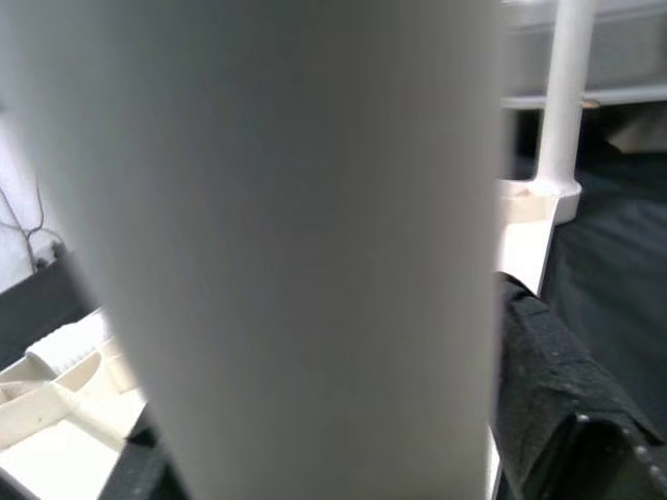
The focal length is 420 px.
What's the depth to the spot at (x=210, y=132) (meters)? Looks like 0.048 meters.
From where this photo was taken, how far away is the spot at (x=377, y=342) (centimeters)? I'd estimate 5.8 centimeters.
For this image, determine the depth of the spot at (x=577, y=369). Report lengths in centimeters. Maybe 6.3 centimeters.
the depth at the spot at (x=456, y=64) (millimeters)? Roughly 49 millimeters.
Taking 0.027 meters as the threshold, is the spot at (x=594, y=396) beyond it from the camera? yes
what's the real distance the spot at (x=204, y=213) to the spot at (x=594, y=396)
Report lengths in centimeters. Around 6.1 centimeters.
